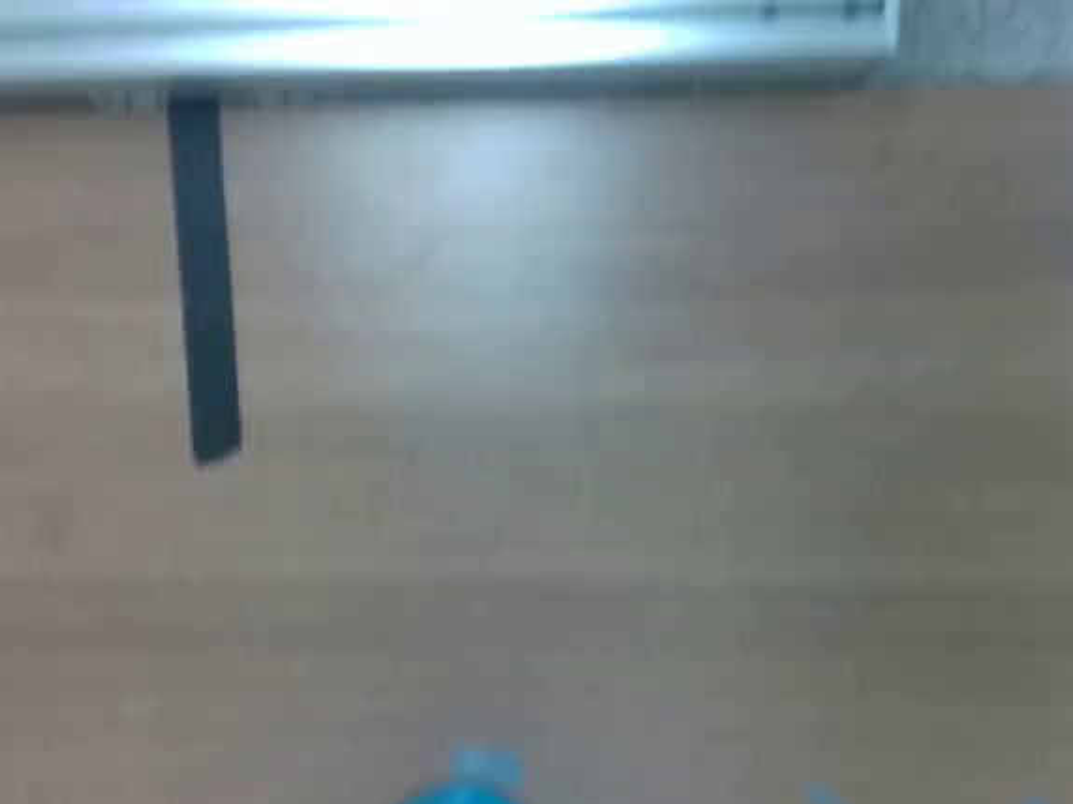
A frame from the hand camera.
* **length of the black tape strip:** 16.2 centimetres
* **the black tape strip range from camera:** 52.4 centimetres
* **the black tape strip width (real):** 2.4 centimetres
